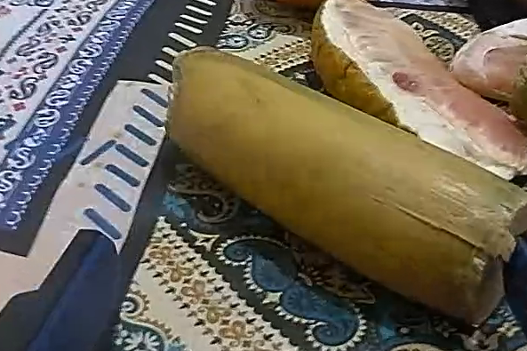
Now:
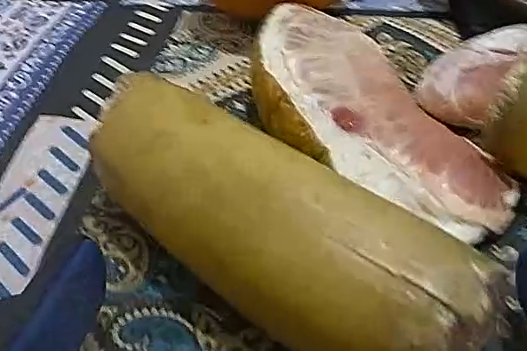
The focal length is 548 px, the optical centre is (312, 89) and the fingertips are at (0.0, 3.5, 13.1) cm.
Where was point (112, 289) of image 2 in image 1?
[210, 220]
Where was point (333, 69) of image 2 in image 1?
[384, 45]
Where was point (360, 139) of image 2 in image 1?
[417, 97]
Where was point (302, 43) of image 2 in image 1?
[356, 24]
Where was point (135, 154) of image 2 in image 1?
[216, 111]
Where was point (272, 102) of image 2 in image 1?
[339, 69]
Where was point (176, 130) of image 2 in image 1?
[251, 93]
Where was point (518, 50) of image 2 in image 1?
out of view
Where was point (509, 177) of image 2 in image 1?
out of view
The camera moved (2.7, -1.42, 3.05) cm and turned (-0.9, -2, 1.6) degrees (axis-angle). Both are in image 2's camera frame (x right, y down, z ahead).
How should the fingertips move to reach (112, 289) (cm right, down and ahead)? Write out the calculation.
In image 1: (210, 220)
Lens distortion: too large to triangulate
Estimated depth ≈ 12.3 cm
Right of the camera ≈ -5.0 cm
Down from the camera ≈ 5.0 cm
Offset = (right, down, depth) - fingertips = (-5.0, 5.0, 12.3) - (0.0, 3.5, 13.1) = (-5.0, 1.5, -0.8) cm
If I closed now, would that point be between the fingertips? maybe
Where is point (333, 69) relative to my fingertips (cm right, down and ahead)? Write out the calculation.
In image 1: (384, 45)
Lens distortion: small
With the camera's turn undone = (384, 45) rotated by (0.9, 2, -1.6) degrees = (402, 34)
Disparity in x = 402 - 333 = 69 px
Pixels from centre = 402 - 312 = 90 px
Depth = (focal length × move right - pixels from centre × move ahead) / disparity = (548 × 2.7 - 90 × 3.05) / 69 = (1479.6 - 274.5) / 69 = 1205.1 / 69 = 17.5 cm
Right of the camera = (x - centre x) × depth / focal length = (333 - 312) × 17.5 / 548 = 0.7 cm
Down from the camera = (y - centre y) × depth / focal length = (69 - 89) × 17.5 / 548 = -0.6 cm
Offset = (right, down, depth) - fingertips = (0.7, -0.6, 17.5) - (0.0, 3.5, 13.1) = (0.7, -4.1, 4.4) cm
If I closed now, would that point be between the fingertips? no
